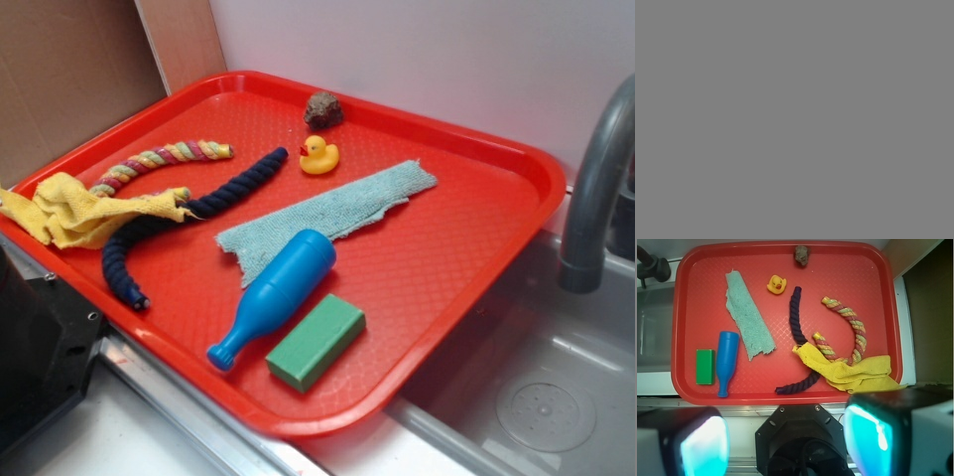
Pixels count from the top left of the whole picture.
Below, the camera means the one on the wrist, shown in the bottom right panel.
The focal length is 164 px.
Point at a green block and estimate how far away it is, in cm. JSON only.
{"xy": [705, 367], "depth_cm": 27.6}
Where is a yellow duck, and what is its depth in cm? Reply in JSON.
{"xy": [777, 284], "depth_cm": 29.2}
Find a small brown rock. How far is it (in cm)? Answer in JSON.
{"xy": [802, 254], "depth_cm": 28.6}
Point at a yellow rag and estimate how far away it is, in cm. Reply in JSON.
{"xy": [855, 372], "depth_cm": 27.7}
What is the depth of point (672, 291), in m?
0.303
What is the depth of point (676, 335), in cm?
27.8
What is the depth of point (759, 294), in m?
0.300
